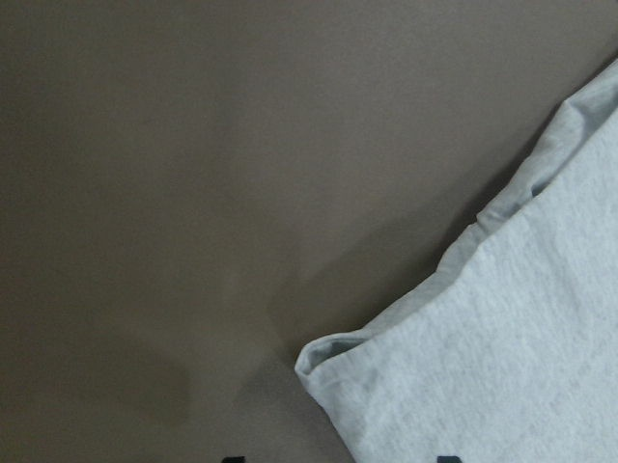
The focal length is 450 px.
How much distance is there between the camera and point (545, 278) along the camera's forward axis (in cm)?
21.2

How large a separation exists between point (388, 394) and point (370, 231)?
68 mm

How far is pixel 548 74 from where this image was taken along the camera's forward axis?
23.0cm

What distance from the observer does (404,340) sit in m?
0.180

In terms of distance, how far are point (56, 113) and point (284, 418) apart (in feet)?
0.475

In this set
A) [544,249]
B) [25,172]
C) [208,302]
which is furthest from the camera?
[544,249]

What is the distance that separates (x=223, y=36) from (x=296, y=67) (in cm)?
3.0

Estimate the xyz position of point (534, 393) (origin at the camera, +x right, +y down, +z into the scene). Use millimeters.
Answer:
(108, 77, 214)

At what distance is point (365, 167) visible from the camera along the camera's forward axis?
0.636ft

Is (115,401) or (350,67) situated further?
(350,67)

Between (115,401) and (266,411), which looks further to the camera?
(266,411)

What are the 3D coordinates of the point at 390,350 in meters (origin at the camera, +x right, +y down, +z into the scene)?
(0.032, 0.047, 0.178)

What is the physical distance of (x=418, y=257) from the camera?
0.208m

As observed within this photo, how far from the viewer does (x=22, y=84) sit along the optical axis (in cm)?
14.5

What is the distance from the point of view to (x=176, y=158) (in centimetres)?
16.5

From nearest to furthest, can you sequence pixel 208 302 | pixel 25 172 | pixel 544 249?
pixel 25 172 → pixel 208 302 → pixel 544 249

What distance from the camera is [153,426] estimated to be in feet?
0.555

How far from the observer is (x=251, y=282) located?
0.588 ft

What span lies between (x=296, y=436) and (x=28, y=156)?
0.149 metres

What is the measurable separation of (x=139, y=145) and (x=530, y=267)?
0.176 meters

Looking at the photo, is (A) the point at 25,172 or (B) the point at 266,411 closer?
(A) the point at 25,172

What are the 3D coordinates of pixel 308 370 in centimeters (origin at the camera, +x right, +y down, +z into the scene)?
(0.0, 5.4, 17.6)

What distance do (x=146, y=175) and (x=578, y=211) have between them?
19.9 centimetres
